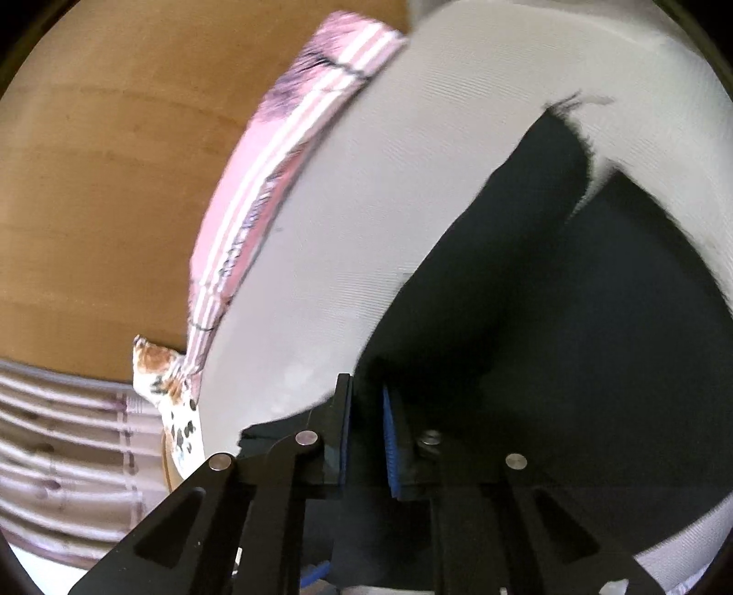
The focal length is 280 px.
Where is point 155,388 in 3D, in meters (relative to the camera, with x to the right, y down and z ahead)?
(-0.837, 0.308, 0.871)

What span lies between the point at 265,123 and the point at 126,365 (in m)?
1.157

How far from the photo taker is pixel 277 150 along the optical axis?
0.328 meters

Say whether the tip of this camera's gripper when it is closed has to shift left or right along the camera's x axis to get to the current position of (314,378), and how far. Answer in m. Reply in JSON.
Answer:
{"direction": "left", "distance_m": 0.051}

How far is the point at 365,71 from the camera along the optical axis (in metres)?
0.260

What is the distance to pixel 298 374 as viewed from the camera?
302mm

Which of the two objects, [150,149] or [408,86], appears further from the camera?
[150,149]

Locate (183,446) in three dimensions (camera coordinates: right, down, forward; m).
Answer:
(-0.681, 0.505, 0.810)

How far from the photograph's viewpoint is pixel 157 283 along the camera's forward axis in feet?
2.100

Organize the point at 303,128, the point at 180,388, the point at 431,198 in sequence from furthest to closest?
the point at 180,388
the point at 303,128
the point at 431,198

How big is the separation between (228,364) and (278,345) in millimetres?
241

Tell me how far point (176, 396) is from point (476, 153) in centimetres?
114.6

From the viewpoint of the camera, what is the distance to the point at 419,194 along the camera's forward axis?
0.677ft

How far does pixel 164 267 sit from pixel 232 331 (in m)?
0.329

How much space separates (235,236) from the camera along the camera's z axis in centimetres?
41.1

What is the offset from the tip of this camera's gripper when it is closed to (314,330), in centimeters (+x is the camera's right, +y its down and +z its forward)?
(-5.2, -1.6, 15.7)

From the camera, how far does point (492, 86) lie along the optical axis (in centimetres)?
15.8

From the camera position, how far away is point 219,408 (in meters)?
0.559

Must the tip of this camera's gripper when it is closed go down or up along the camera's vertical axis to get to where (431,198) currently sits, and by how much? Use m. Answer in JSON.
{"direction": "up", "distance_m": 0.121}

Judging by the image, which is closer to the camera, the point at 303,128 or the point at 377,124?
the point at 377,124

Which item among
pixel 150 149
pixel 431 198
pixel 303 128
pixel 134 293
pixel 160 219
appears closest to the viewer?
pixel 431 198

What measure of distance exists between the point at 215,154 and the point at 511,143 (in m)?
0.528

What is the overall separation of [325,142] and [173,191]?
37.4 centimetres

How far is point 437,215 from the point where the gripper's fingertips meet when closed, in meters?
0.132

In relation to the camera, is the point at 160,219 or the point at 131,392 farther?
the point at 131,392

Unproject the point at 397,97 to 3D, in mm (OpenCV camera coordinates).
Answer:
(36, -234, 244)

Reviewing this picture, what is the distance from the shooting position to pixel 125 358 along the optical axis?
0.834 m
